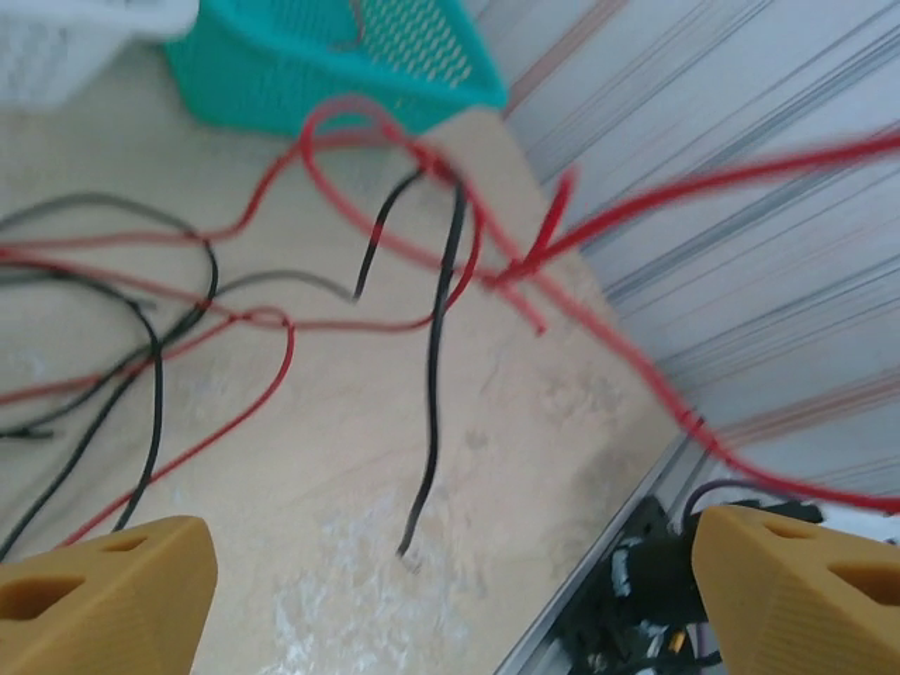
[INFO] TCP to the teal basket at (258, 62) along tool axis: 0.266 metres.
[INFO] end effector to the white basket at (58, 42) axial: 0.200 metres.
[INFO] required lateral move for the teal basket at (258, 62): Left.
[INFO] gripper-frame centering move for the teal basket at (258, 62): 0.106 metres left, 0.075 metres up.
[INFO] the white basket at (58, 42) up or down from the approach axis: Up.
